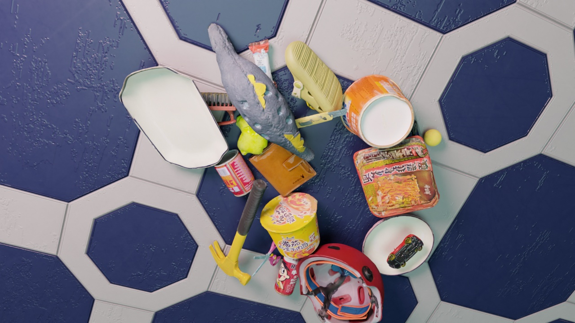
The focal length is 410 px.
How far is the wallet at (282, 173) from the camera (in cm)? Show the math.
Edge pixels: (265, 148), (300, 185)
Real span ≈ 12.2 cm
Span in the image = sqrt((300 - 265)^2 + (185 - 148)^2) = 51 px
Depth = focal length * real span / span in the image = 410 * 12.2 / 51 = 98.1 cm
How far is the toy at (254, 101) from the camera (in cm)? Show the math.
Edge pixels: (211, 23), (307, 161)
Real span ≈ 34.2 cm
Span in the image = sqrt((307 - 211)^2 + (161 - 23)^2) = 168 px
Depth = focal length * real span / span in the image = 410 * 34.2 / 168 = 83.5 cm
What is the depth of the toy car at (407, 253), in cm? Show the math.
Edge pixels: (390, 266), (419, 238)
Real span ≈ 10.5 cm
Span in the image = sqrt((419 - 390)^2 + (266 - 238)^2) = 40 px
Depth = focal length * real span / span in the image = 410 * 10.5 / 40 = 107.6 cm
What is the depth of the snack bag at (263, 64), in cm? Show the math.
Edge pixels: (266, 39), (275, 85)
Real span ≈ 10.0 cm
Span in the image = sqrt((275 - 266)^2 + (85 - 39)^2) = 47 px
Depth = focal length * real span / span in the image = 410 * 10.0 / 47 = 87.2 cm
